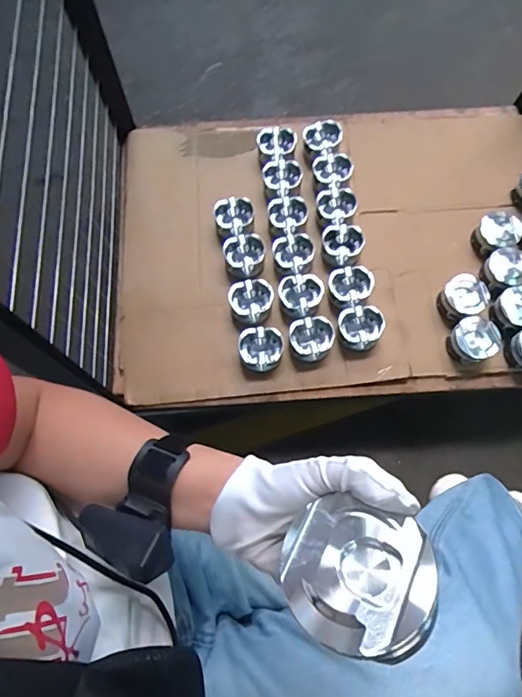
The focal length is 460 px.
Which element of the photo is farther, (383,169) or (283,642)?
(383,169)

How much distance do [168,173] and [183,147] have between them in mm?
72

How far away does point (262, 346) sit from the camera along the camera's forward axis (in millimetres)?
908

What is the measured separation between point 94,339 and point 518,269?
84.2 cm

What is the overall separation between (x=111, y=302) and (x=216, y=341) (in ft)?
0.750

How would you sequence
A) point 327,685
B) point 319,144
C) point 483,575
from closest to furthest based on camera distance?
point 327,685 → point 483,575 → point 319,144

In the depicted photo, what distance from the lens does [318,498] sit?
286 mm

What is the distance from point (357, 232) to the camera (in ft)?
3.207

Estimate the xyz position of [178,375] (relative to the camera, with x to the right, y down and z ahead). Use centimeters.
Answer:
(-16.5, 5.4, 92.4)

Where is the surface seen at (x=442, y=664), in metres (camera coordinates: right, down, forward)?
(0.166, 0.290, 0.425)

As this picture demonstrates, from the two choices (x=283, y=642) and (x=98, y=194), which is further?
(x=98, y=194)

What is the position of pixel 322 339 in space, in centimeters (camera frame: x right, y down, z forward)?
(12.2, -1.7, 91.6)

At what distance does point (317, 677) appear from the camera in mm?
422

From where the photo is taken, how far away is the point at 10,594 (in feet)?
0.720

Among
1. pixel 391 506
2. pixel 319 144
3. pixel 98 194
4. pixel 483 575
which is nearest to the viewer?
pixel 391 506

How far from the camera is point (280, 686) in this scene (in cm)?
41.8

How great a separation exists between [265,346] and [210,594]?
52.5 cm

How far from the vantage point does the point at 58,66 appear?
2.963ft

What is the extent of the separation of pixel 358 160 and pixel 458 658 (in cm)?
96.4

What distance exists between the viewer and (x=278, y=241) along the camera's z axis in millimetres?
971

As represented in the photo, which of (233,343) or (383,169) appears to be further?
(383,169)

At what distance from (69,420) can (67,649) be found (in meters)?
0.156

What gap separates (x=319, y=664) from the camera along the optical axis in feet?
1.401
